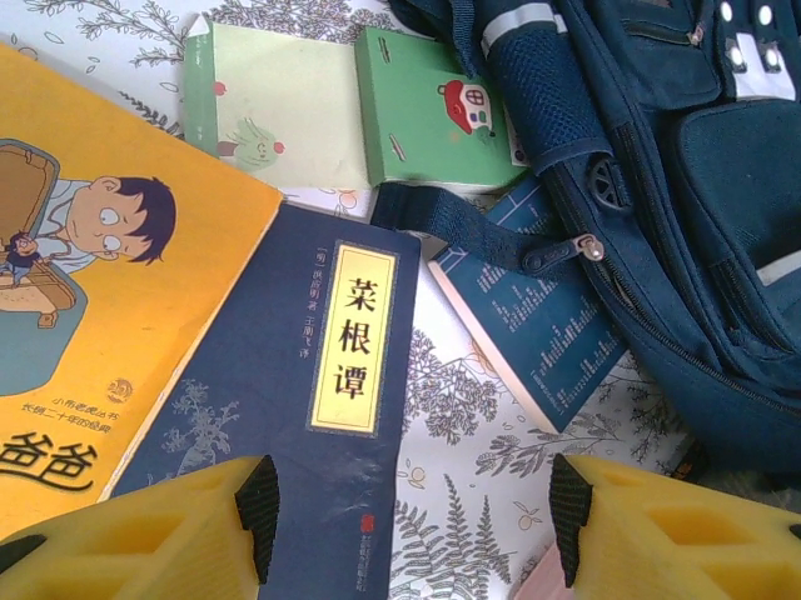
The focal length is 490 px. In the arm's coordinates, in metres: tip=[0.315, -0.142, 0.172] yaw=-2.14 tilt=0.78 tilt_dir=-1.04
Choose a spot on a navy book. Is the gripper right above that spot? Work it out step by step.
Navy book: pixel (288, 411)
Where the gripper would land: (286, 442)
Gap right in the image ≈ 0.001 m
Gap up in the image ≈ 0.014 m
Image right, in the arm's axes = (cos(yaw), sin(yaw)) = (cos(-2.14), sin(-2.14)) = (-0.539, -0.842)
Image up, in the arm's axes = (-sin(yaw), cos(yaw)) = (0.842, -0.539)
Move = gap right · image right + gap up · image up = 0.001 · (-0.539, -0.842) + 0.014 · (0.842, -0.539) = (0.011, -0.008) m
New position = tip + move = (0.315, -0.142) + (0.011, -0.008) = (0.326, -0.150) m
Length of the move = √(0.011² + (-0.008)²) = 0.014 m
Lined up (within 0.02 m)? 0.014 < 0.02, so yes
